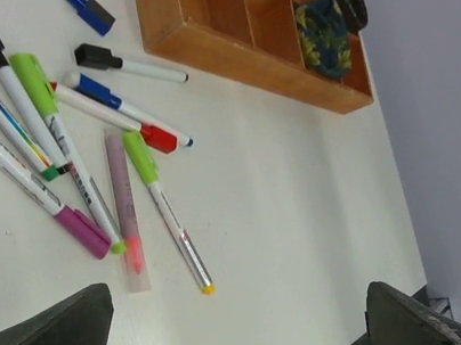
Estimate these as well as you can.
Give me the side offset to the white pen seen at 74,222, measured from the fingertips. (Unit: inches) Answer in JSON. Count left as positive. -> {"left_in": 4.0}
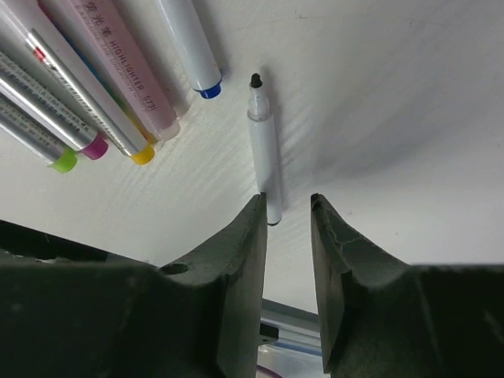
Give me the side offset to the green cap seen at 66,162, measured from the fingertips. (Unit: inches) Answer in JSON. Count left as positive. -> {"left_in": 3.6}
